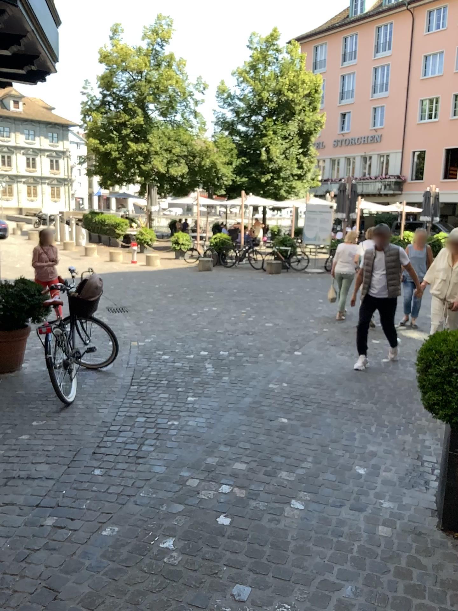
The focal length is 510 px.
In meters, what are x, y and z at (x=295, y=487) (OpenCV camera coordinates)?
(0.42, 1.16, 3.25)

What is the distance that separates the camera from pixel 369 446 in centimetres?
390

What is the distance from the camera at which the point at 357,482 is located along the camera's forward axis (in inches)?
131

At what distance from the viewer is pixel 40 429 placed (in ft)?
13.3

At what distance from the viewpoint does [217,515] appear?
291 centimetres

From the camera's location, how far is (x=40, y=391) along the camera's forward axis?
493 centimetres

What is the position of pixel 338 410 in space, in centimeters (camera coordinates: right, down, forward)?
(98, 97, 464)

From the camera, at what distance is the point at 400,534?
109 inches

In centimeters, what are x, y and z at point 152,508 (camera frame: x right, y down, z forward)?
(-45, 119, 297)

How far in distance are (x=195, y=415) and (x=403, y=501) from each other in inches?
75.3

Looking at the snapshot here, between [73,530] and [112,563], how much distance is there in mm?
372

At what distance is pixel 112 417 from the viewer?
4.34 m

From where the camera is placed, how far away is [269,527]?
281 cm

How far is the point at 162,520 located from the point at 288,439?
1422mm

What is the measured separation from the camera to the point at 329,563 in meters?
2.52
